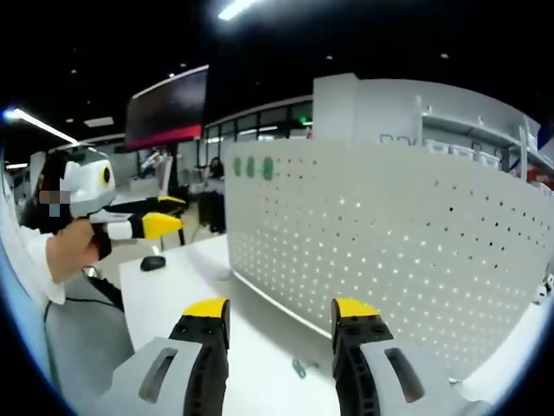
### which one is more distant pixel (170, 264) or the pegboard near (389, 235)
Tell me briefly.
Of pixel (170, 264) and the pegboard near (389, 235), the one sitting further away is pixel (170, 264).

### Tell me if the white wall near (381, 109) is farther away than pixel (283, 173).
yes

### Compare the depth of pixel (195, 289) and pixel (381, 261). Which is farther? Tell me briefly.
Between pixel (195, 289) and pixel (381, 261), the greater distance from the camera belongs to pixel (195, 289).

